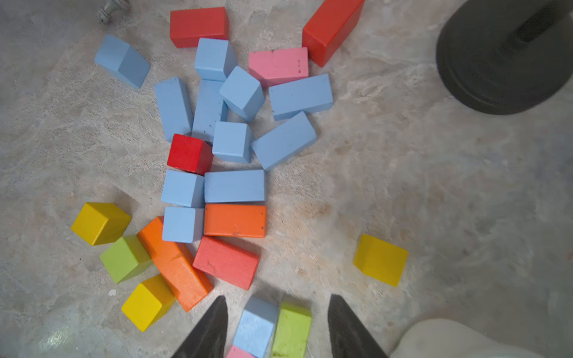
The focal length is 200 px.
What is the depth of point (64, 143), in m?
0.243
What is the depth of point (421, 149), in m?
0.202
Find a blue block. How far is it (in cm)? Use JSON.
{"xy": [257, 325], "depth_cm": 17.6}
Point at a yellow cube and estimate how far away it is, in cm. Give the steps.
Position in the image: (381, 259)
Edges: (372, 277), (386, 242)
Apparent span = √((386 - 372)² + (277 - 242)²) = 38 px
Actual span ≈ 3.0 cm
Distance from the camera = focal length · actual span / apparent span = 200 · 3.0 / 38 = 15.8 cm
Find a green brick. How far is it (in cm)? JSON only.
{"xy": [291, 329], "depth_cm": 18.7}
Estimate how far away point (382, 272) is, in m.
0.168
